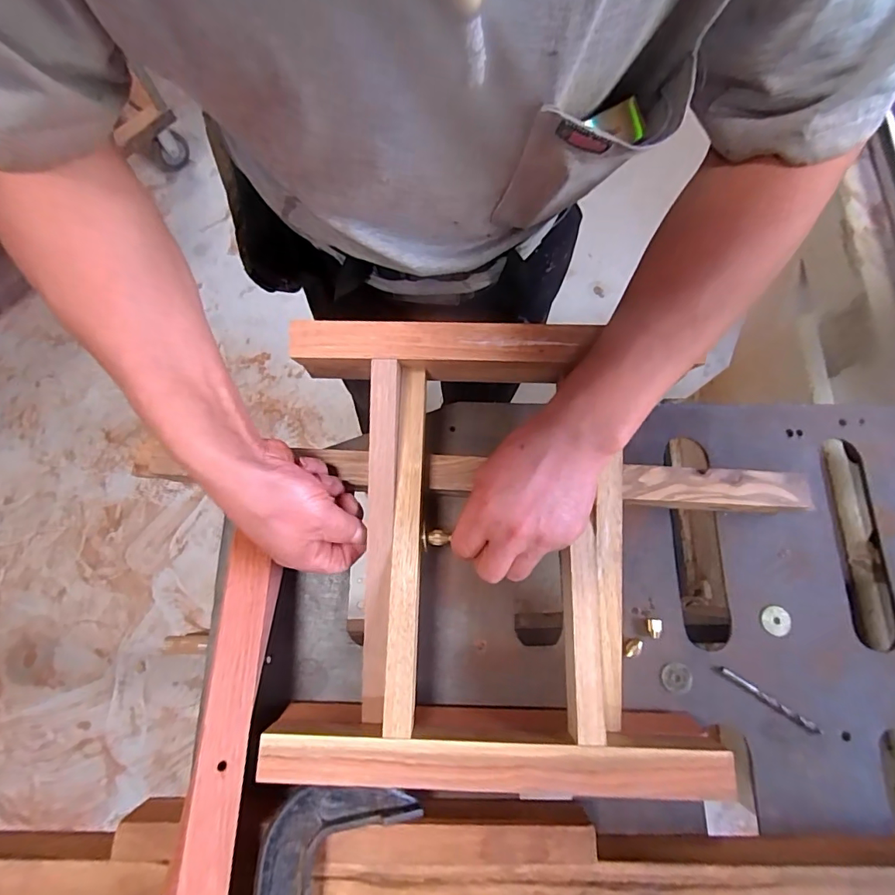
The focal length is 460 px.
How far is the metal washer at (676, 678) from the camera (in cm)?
39.5
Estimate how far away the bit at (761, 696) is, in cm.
38.7
